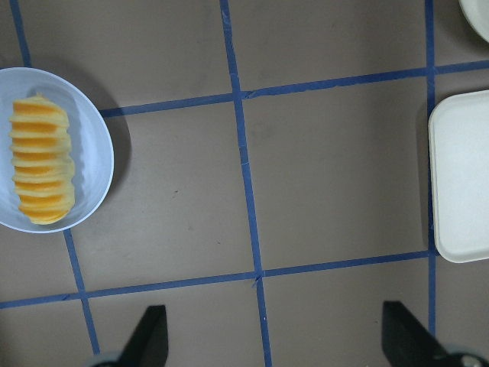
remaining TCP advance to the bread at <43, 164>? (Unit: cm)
25.2 centimetres
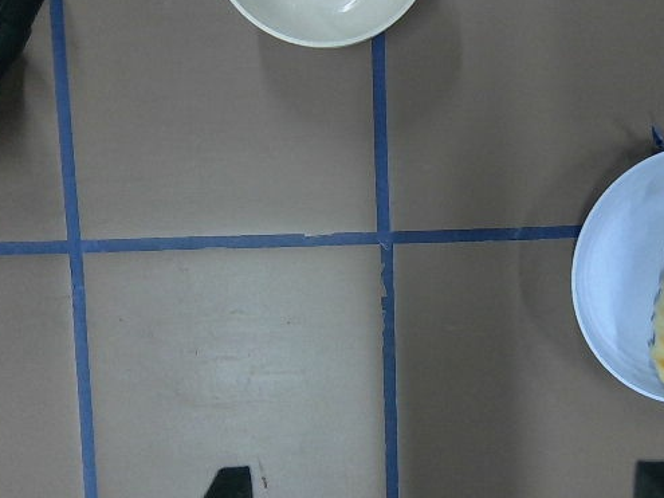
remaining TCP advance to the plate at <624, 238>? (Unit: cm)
33.9 centimetres
